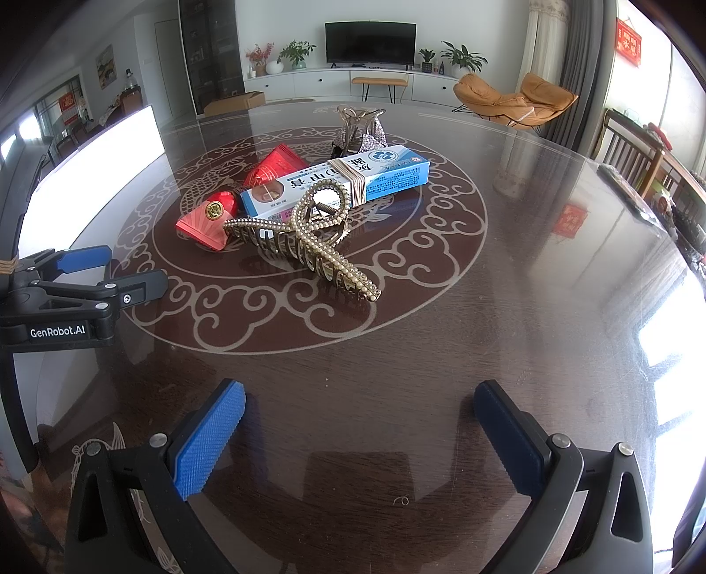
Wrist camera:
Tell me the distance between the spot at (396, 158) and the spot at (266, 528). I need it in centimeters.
24.7 centimeters
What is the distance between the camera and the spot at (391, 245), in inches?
6.8 inches
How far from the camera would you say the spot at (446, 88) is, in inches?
73.0 inches
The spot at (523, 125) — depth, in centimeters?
127.7 centimeters
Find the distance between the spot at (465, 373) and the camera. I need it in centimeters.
12.0 centimeters
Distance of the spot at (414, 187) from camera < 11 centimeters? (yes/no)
no
